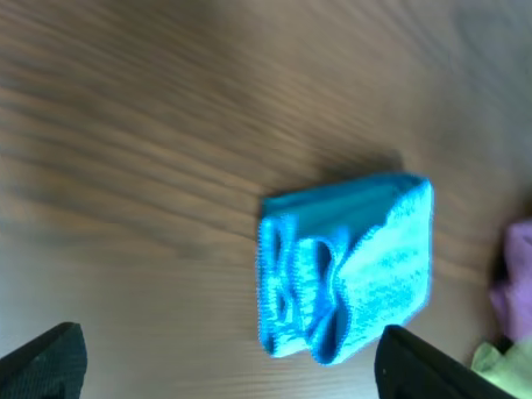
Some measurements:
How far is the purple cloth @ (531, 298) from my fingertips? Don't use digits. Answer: seventeen inches
